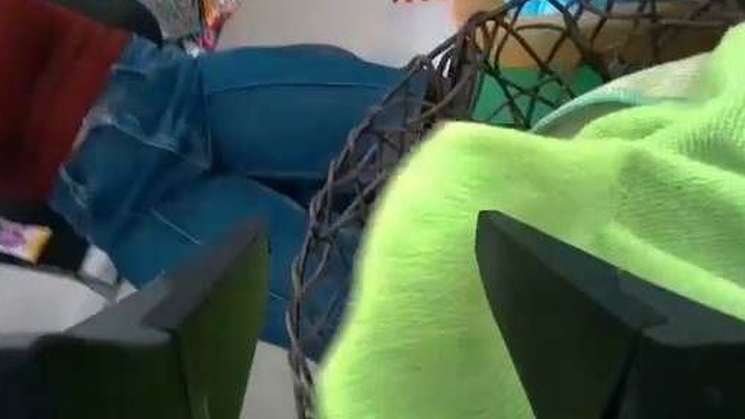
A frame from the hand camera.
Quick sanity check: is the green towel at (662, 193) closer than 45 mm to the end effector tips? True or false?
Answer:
False.
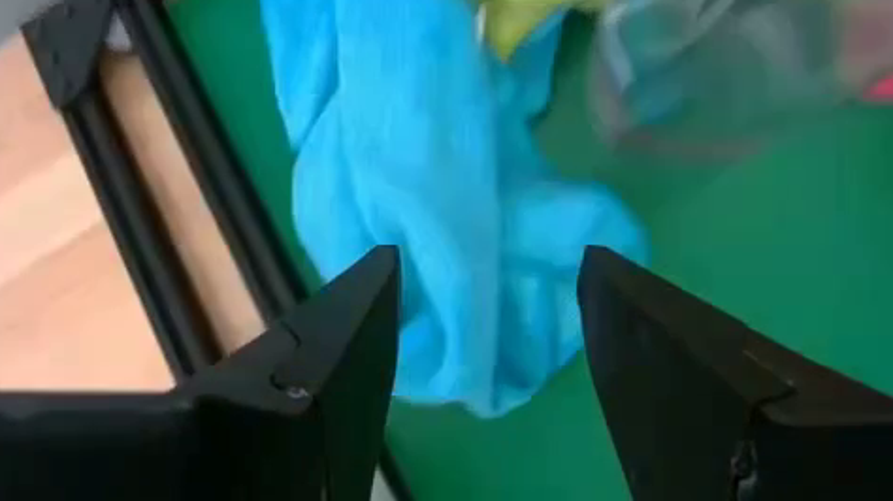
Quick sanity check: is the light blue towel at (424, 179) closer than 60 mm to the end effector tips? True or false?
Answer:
False.
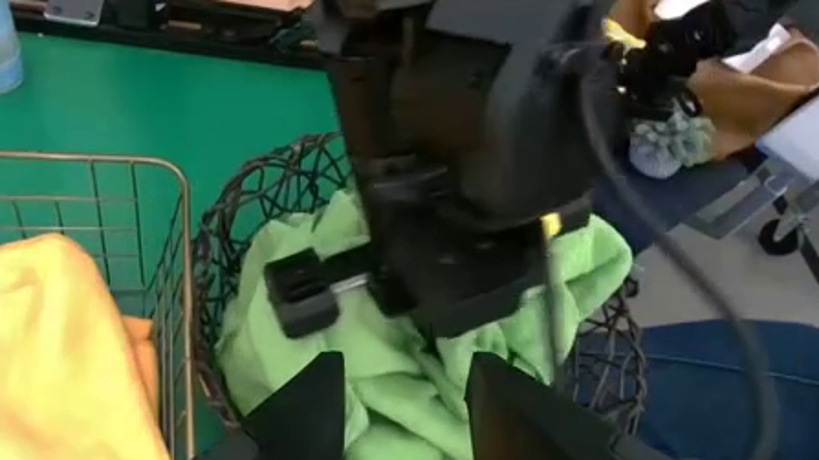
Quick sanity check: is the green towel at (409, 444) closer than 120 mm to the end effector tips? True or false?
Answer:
False.
